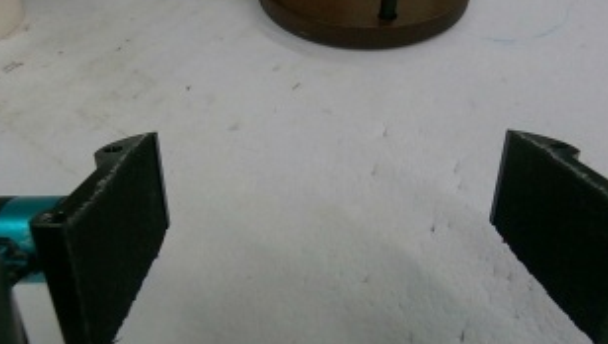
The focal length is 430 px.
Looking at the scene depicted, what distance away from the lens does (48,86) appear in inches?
7.07

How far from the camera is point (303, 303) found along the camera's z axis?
12.0 centimetres

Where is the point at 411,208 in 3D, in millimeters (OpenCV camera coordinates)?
(35, 12, 139)

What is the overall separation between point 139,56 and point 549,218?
0.570 feet

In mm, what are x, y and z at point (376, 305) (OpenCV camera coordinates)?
(20, 37, 119)

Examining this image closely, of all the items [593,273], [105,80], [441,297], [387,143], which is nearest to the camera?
[593,273]

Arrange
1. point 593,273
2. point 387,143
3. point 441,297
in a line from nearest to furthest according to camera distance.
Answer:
point 593,273 → point 441,297 → point 387,143

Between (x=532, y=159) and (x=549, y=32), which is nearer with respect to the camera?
(x=532, y=159)

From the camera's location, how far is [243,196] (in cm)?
14.3

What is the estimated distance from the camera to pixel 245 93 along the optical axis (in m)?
0.17

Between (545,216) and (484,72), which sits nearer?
(545,216)

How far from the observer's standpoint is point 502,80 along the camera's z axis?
0.586 feet

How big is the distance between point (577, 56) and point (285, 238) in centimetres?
15.3

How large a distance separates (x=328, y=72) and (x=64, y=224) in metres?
0.14

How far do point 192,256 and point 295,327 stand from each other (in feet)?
0.12

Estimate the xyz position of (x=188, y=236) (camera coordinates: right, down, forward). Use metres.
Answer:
(-0.036, 0.020, 0.133)

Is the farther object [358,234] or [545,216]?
[358,234]

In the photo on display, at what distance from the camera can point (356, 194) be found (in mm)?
143

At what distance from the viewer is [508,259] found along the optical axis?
0.13 meters

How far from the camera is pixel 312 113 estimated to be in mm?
167

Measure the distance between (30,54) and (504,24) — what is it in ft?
0.72

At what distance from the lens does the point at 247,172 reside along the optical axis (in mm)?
149
